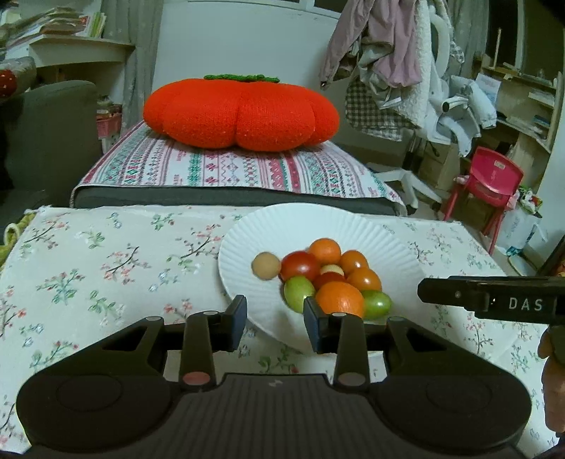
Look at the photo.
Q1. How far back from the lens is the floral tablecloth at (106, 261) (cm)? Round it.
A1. Roughly 24 cm from the viewpoint.

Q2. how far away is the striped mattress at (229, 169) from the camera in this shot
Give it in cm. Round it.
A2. The depth is 37 cm.

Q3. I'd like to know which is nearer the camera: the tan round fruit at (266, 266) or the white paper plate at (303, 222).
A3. It's the tan round fruit.

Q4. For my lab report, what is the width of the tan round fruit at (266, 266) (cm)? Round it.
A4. 3 cm

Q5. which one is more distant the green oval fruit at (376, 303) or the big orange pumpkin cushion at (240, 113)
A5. The more distant is the big orange pumpkin cushion.

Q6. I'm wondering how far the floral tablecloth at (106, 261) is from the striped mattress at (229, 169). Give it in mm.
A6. Somewhere around 217 mm.

